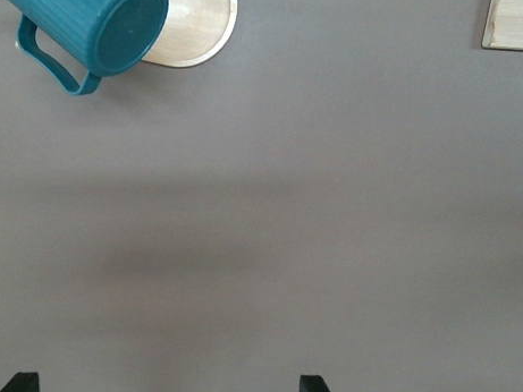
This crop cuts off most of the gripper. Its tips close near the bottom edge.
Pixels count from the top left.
What's the distance from the claw tips to the cup at (77,2)? Answer in inches.
About 8.8 inches
